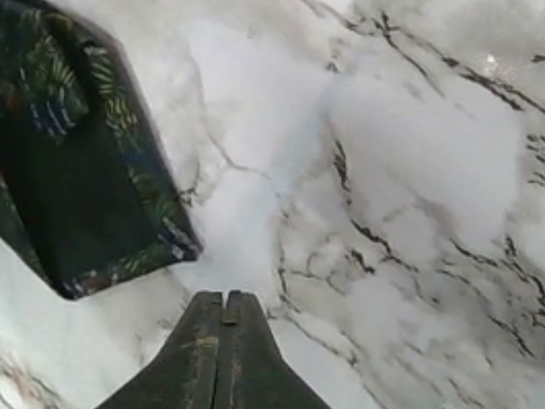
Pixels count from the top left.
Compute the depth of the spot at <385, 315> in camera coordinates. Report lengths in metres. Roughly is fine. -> 0.17 m
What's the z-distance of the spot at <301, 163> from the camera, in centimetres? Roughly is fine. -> 18 cm
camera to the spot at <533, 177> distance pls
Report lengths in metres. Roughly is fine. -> 0.14 m
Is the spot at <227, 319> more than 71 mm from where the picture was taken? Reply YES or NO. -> YES
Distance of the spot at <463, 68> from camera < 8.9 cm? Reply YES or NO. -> NO
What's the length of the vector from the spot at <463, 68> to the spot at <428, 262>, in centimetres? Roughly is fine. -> 4 cm
